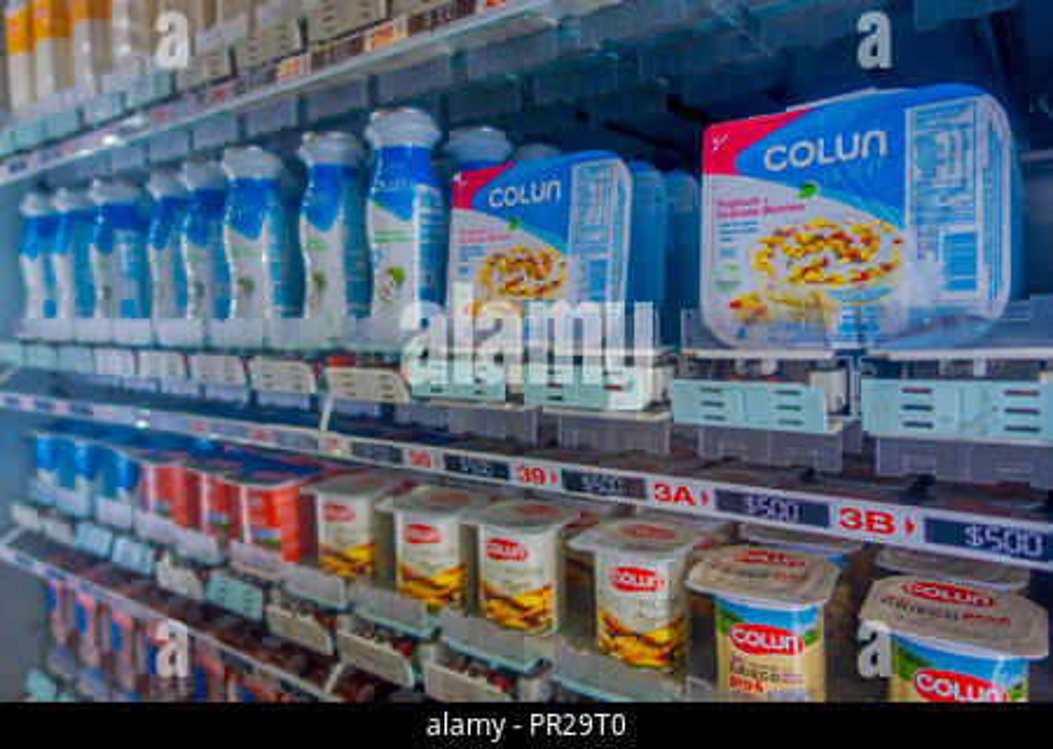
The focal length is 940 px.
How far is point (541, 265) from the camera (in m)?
0.479
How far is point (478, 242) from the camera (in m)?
0.507
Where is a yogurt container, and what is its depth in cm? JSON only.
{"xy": [862, 221], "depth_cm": 39.1}
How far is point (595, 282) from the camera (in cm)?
45.5
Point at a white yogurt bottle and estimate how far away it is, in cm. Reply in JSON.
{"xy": [403, 218], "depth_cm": 52.8}
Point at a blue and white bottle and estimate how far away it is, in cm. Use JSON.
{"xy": [335, 230], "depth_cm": 57.2}
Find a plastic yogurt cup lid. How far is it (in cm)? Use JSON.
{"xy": [953, 569], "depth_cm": 42.3}
